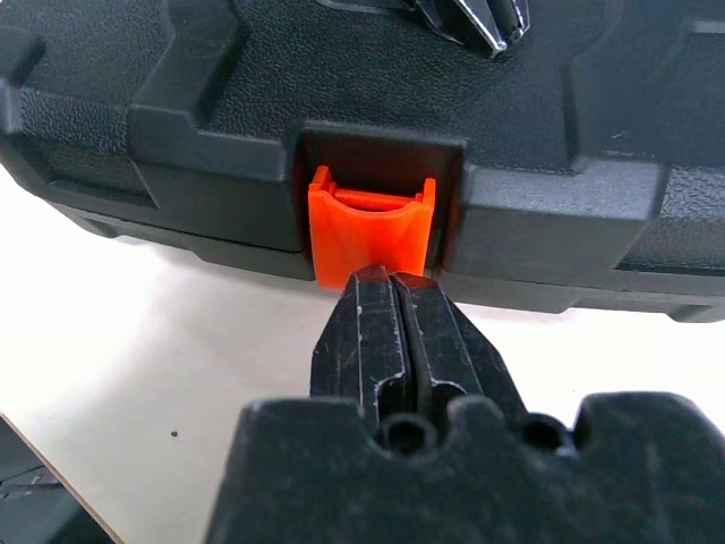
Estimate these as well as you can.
1. How far back from the lens is the orange latch at <370, 232> (metres)?
0.093 m
2. How far back from the lens is point <458, 240> (metres)?
0.097 m
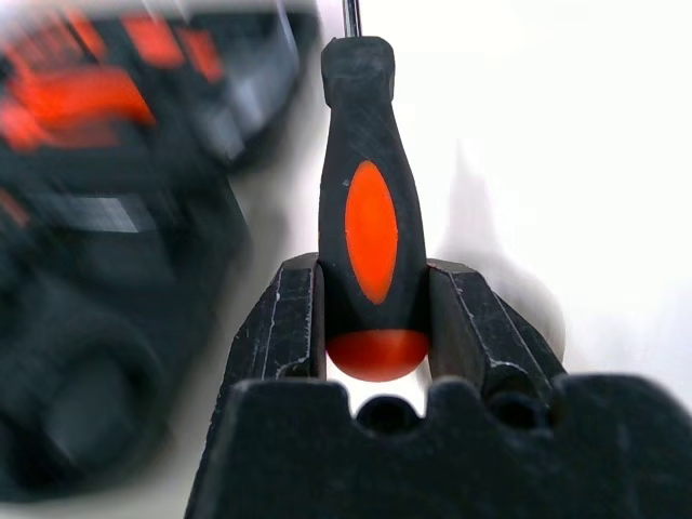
3. How far back from the lens is point <42, 287> (metres)?
0.177 m
4. How far back from the lens is the screwdriver at <370, 207> (metres)?
0.092 m
